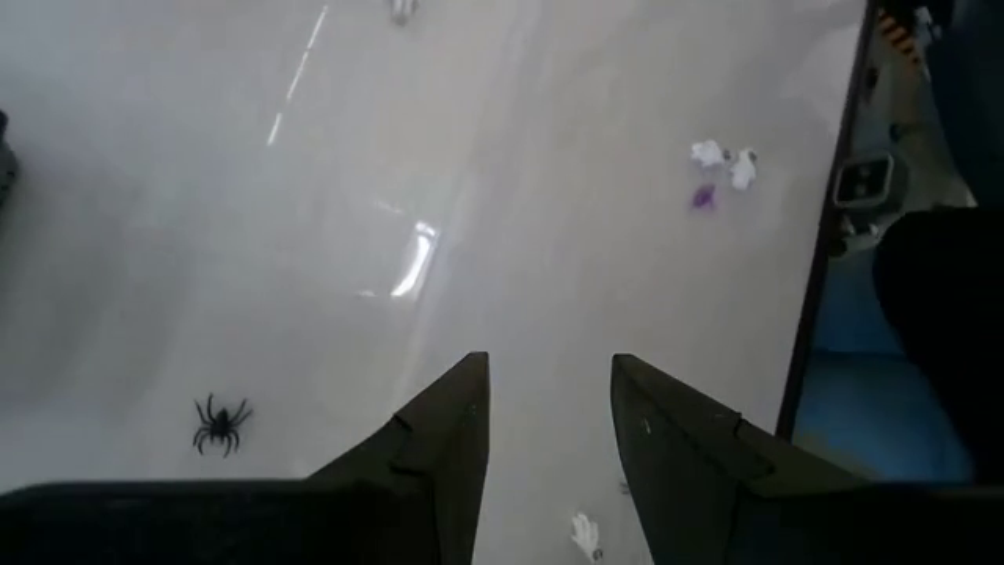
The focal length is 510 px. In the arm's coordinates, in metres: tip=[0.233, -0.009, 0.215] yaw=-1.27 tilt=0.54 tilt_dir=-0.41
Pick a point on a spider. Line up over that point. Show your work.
Spider: pixel (217, 429)
Where the gripper would land: (393, 335)
Offset right in the picture ≈ -0.096 m
Offset up in the picture ≈ -0.051 m
Picture right, in the arm's axes = (cos(yaw), sin(yaw)) = (cos(-1.27), sin(-1.27)) = (0.296, -0.955)
Picture up, in the arm's axes = (-sin(yaw), cos(yaw)) = (0.955, 0.296)
Move = offset right × picture right + offset up × picture up = -0.096 × (0.296, -0.955) + (-0.051) × (0.955, 0.296) = (-0.077, 0.077) m
New position = tip + move = (0.233, -0.009) + (-0.077, 0.077) = (0.156, 0.068) m
Length of the move = √((-0.077)² + 0.077²) = 0.109 m
Already lined up (within 0.02 m)? 0.109 ≥ 0.02, so no
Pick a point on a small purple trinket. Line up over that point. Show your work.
Small purple trinket: pixel (702, 203)
Where the gripper would land: (393, 335)
Offset right in the picture ≈ 0.242 m
Offset up in the picture ≈ 0.102 m
Picture right, in the arm's axes = (cos(yaw), sin(yaw)) = (cos(-1.27), sin(-1.27)) = (0.296, -0.955)
Picture up, in the arm's axes = (-sin(yaw), cos(yaw)) = (0.955, 0.296)
Move = offset right × picture right + offset up × picture up = 0.242 × (0.296, -0.955) + 0.102 × (0.955, 0.296) = (0.169, -0.201) m
New position = tip + move = (0.233, -0.009) + (0.169, -0.201) = (0.402, -0.210) m
Length of the move = √(0.169² + (-0.201)²) = 0.263 m
Already lined up (within 0.02 m)? 0.263 ≥ 0.02, so no
